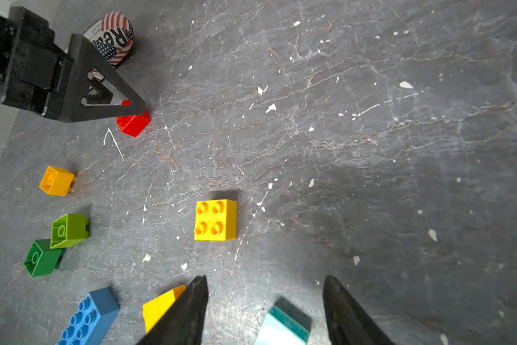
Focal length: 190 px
With the picture turned half a revolution, where would the yellow square brick at (215, 220) lie relative to the gripper, left or right?
Answer: right
Suppose the gripper picks items starting from the bottom of the frame and working up. Which of the yellow square brick at (215, 220) or the light-blue plastic brick at (282, 326) does it pick first?
Answer: the light-blue plastic brick
A scanner reads this picture one horizontal line at a time, beginning with the bottom line. Which of the yellow square brick at (215, 220) or the light-blue plastic brick at (282, 326) does it reach first?
Answer: the light-blue plastic brick
